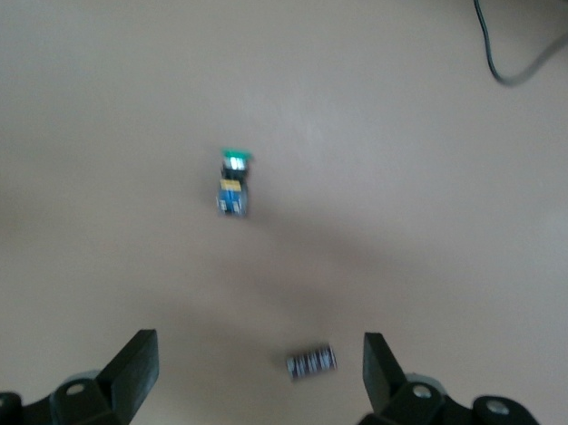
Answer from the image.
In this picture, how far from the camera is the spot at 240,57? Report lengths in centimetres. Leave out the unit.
43.6
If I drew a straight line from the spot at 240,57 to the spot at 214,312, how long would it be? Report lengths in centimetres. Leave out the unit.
33.5
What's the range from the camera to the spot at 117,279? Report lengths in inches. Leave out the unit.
19.2
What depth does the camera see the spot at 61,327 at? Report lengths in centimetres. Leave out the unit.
50.3
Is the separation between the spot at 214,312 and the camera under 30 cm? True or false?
False
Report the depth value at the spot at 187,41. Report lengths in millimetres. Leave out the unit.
439
